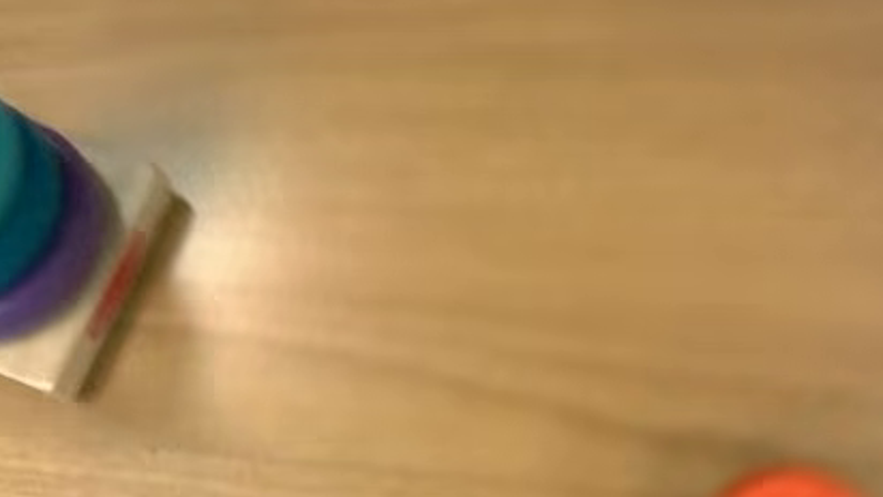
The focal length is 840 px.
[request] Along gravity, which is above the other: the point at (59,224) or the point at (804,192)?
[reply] the point at (59,224)
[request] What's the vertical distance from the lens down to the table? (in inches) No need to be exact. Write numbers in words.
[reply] ten inches
